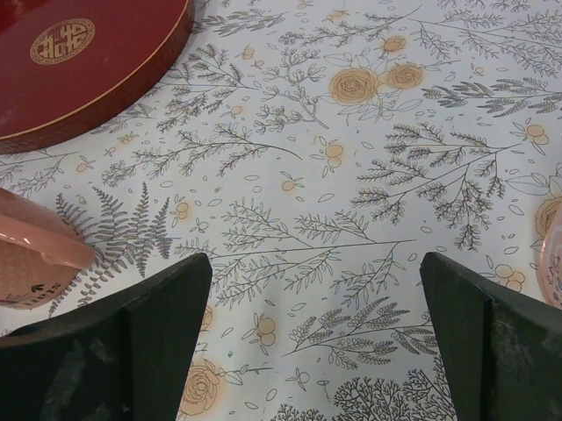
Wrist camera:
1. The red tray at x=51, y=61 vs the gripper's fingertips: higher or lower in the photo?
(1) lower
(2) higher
(2)
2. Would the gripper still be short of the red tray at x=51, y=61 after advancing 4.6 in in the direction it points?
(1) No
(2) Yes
(2)
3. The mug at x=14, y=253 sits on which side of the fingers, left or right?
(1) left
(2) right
(1)
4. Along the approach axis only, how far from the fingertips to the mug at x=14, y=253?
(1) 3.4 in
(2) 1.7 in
(2)
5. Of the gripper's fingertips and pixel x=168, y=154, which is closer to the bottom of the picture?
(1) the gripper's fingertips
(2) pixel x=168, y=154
(1)
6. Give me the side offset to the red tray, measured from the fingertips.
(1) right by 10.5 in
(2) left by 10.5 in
(2)
